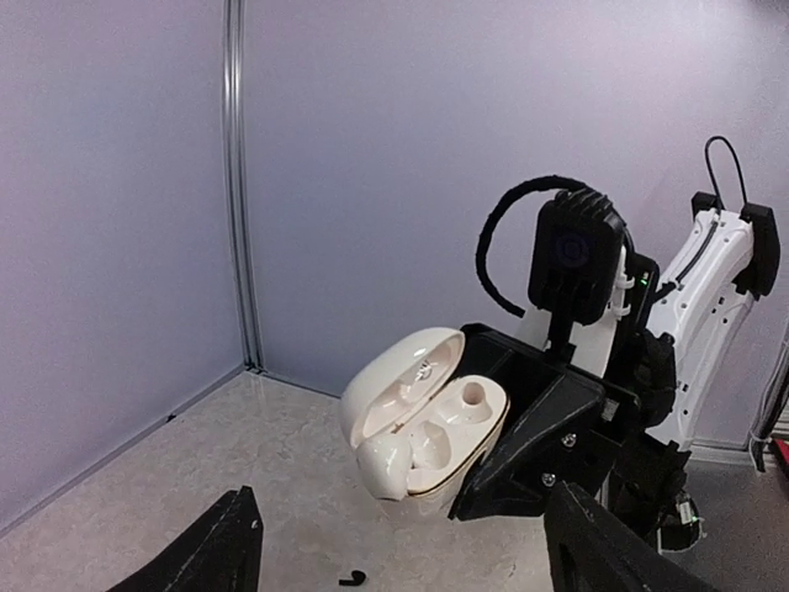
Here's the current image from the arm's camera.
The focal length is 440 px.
Along the gripper's pointing direction, how far is the fingertip plane from the white charging case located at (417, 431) in cm?

around 3.1 cm

